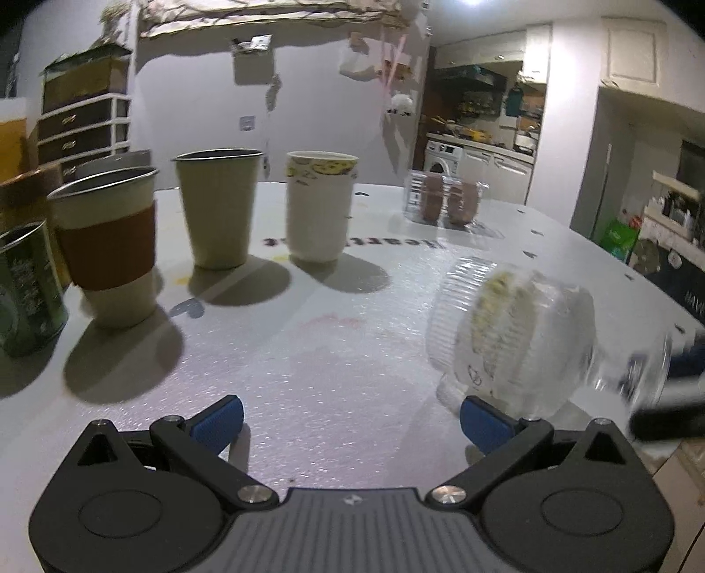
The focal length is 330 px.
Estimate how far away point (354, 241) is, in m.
0.361
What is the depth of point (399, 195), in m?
0.599
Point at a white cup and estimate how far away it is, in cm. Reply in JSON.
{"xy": [320, 205], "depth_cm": 26.1}
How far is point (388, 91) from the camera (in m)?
1.008
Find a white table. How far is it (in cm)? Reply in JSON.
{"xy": [309, 353], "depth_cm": 19.5}
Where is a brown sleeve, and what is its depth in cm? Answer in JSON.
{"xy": [108, 247], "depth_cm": 15.1}
